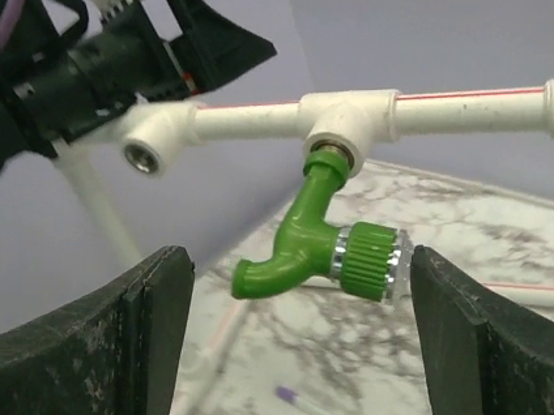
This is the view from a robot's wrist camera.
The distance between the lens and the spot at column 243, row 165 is 93.2 centimetres.
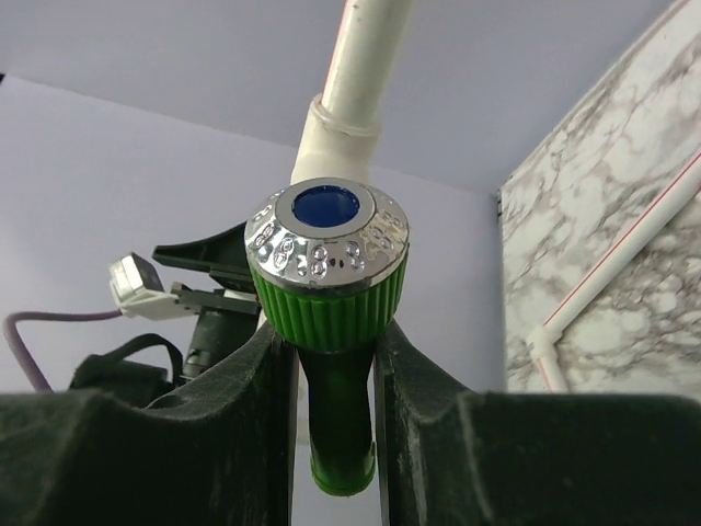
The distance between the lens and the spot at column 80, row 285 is 62.2 centimetres.
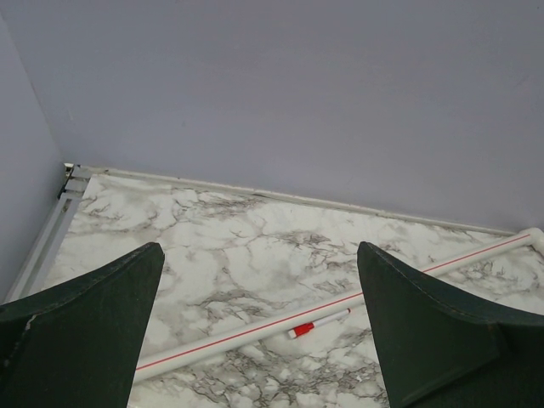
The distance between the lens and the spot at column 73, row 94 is 48.4 centimetres.
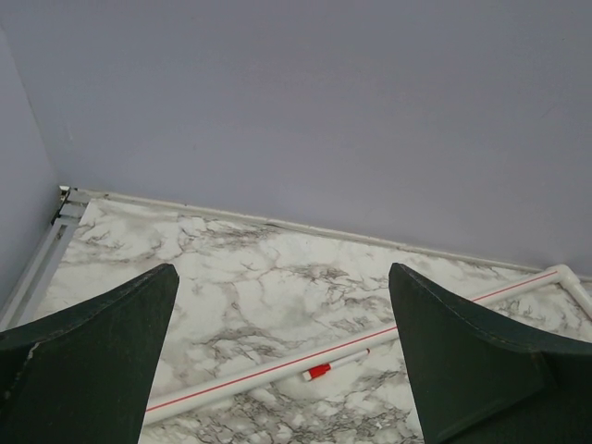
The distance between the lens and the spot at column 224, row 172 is 56.8 centimetres.
